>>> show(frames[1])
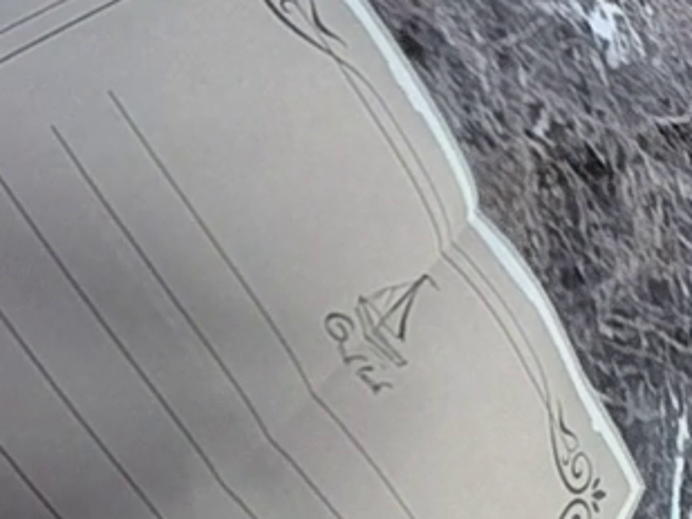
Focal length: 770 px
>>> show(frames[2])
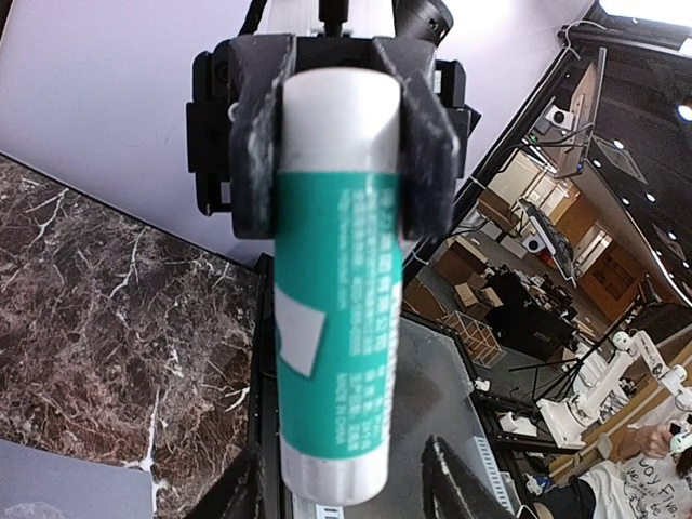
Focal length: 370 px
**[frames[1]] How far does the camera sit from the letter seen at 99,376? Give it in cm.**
11.4 centimeters

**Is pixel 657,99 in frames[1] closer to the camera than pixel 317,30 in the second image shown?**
nope

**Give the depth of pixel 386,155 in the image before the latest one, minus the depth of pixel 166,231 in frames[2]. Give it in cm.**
-48.9 centimeters

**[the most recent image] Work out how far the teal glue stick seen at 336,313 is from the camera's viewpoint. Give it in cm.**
5.9 centimeters

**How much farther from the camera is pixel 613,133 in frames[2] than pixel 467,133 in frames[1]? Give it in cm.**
342.2 centimeters

